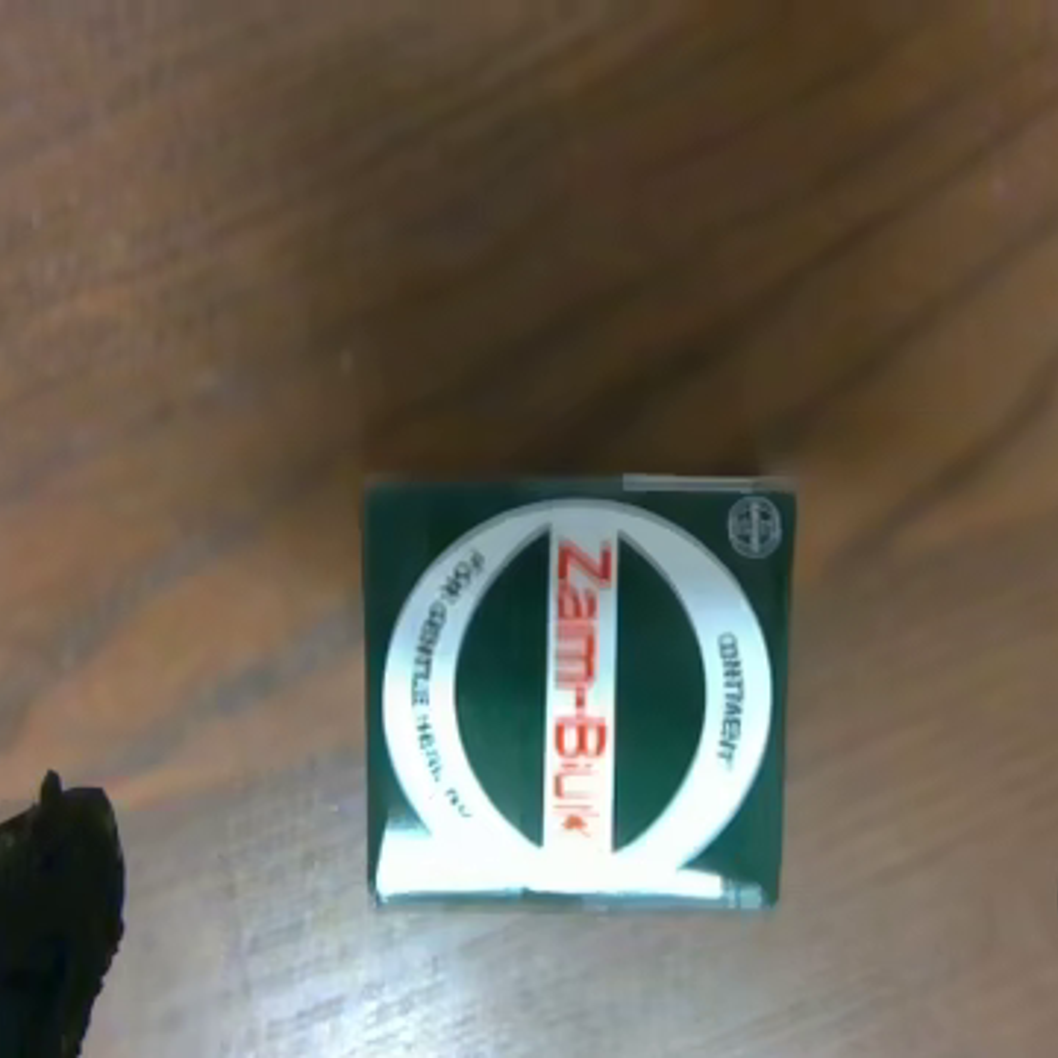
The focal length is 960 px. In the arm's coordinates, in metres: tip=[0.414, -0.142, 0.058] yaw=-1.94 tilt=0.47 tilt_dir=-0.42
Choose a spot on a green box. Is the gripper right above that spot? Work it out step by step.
Green box: at (577, 692)
Where the gripper would land: (584, 779)
Error right in the picture ≈ -0.002 m
Error up in the picture ≈ 0.012 m
Picture right, in the arm's axes = (cos(yaw), sin(yaw)) = (cos(-1.94), sin(-1.94)) = (-0.361, -0.933)
Picture up, in the arm's axes = (-sin(yaw), cos(yaw)) = (0.933, -0.361)
Move = error right × picture right + error up × picture up = -0.002 × (-0.361, -0.933) + 0.012 × (0.933, -0.361) = (0.012, -0.002) m
Target = tip + move = (0.414, -0.142) + (0.012, -0.002) = (0.426, -0.144) m
Distance to move = √(0.012² + (-0.002)²) = 0.012 m
Lined up (within 0.02 m)? 0.012 < 0.02, so yes
